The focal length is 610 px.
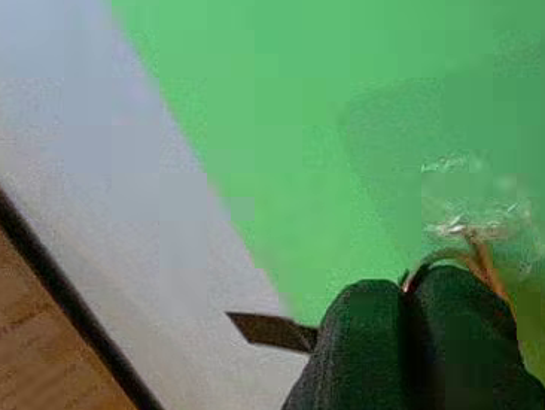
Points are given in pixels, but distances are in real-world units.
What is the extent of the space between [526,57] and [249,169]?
85 millimetres

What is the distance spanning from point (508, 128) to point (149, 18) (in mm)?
93

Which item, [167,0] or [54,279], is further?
[54,279]

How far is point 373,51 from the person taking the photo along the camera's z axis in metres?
0.09

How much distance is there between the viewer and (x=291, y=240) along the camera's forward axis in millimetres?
148

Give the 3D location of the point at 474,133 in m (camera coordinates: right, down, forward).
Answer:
(0.028, -0.010, 0.081)

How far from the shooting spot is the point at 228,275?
0.20 meters

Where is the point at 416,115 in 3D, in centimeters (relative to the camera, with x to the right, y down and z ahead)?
(2.2, -1.3, 8.8)

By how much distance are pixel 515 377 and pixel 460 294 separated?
0.02 m

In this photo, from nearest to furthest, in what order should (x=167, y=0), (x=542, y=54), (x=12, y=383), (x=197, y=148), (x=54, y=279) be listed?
(x=542, y=54) < (x=167, y=0) < (x=197, y=148) < (x=12, y=383) < (x=54, y=279)

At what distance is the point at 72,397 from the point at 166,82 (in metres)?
0.44

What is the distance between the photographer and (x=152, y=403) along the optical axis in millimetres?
600

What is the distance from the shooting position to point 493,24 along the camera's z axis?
69 millimetres

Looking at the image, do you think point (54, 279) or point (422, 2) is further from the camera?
point (54, 279)

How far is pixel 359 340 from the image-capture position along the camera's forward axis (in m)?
0.07

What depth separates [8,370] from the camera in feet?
1.66

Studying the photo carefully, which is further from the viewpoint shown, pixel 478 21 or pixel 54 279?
pixel 54 279

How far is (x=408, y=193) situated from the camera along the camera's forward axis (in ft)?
0.33

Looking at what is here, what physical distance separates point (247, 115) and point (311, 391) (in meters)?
0.07

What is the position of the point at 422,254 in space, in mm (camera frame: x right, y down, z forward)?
(27, 9, 106)

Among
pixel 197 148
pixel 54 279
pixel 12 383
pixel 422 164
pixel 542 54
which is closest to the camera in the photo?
pixel 542 54

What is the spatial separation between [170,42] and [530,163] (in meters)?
0.09

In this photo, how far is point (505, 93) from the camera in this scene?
0.240ft
